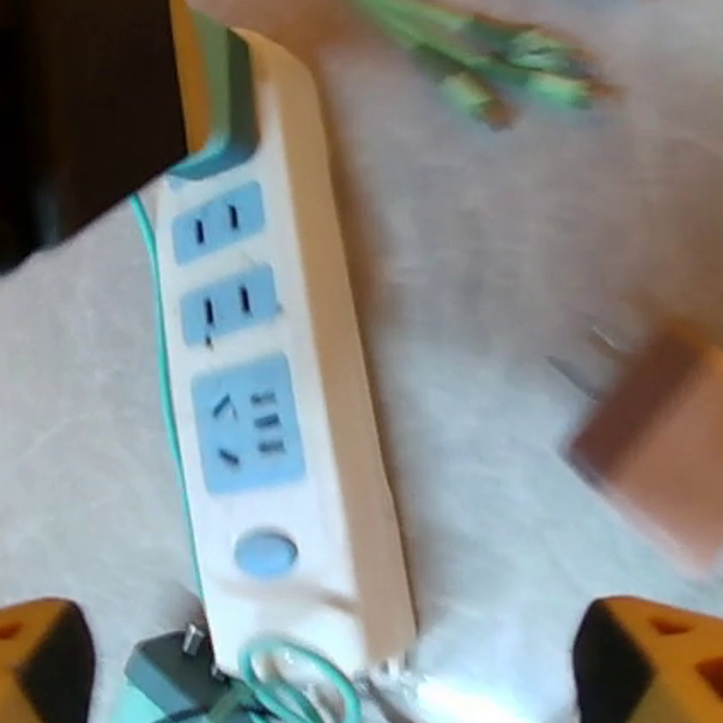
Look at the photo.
If a crop box centered on the socket at [282, 382] were slid until it was centered on the brown plug adapter at [684, 443], would it slide right or left?
a. left b. right
b
Which direction would be a mistaken instruction for sliding from the socket at [282, 382] over to the brown plug adapter at [684, 443] in this image, left or right?
a. right b. left
b
